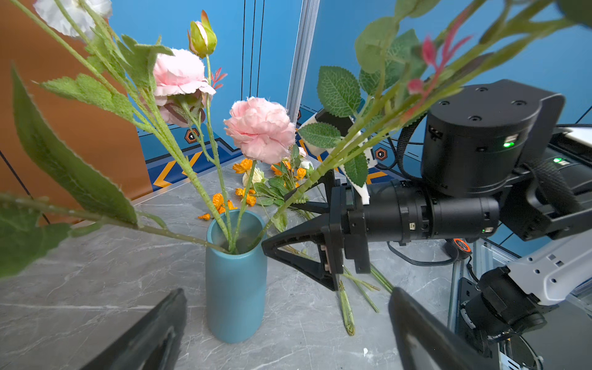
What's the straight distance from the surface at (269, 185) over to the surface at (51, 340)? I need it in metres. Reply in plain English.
The surface at (269, 185) and the surface at (51, 340) sit about 0.514 m from each other.
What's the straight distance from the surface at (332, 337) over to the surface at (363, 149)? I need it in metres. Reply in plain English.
The surface at (332, 337) and the surface at (363, 149) sit about 0.379 m from each other.
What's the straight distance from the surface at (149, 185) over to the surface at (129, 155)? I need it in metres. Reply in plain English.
The surface at (149, 185) and the surface at (129, 155) sit about 0.102 m from each other.
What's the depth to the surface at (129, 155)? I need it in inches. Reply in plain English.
In camera coordinates, the surface at (129, 155) has a depth of 20.0 in.
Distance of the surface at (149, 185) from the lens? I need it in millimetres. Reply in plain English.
From where the picture was taken, the surface at (149, 185) is about 583 mm away.
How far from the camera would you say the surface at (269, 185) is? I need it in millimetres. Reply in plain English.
From the viewpoint of this photo, the surface at (269, 185) is 678 mm away.
